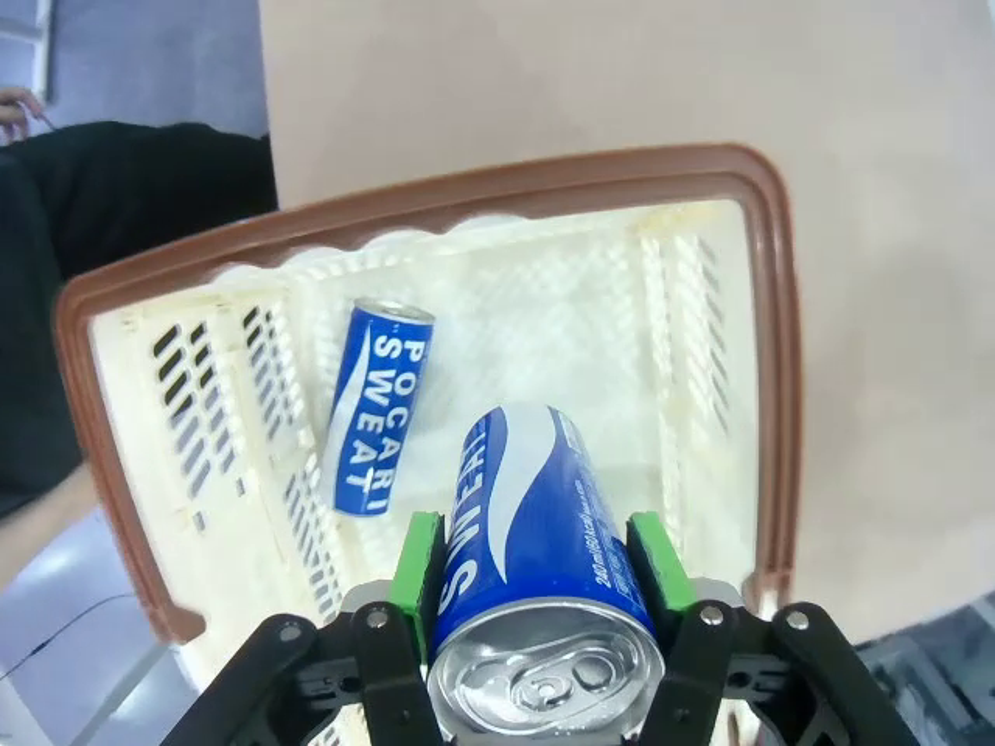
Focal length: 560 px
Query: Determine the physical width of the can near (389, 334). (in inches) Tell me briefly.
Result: Around 1.8 inches across.
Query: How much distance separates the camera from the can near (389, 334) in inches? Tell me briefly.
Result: 12.4 inches, roughly.
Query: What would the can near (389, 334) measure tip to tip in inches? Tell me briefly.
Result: Approximately 5.3 inches.
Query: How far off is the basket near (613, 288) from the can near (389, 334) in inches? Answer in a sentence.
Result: It's about 5.5 inches.
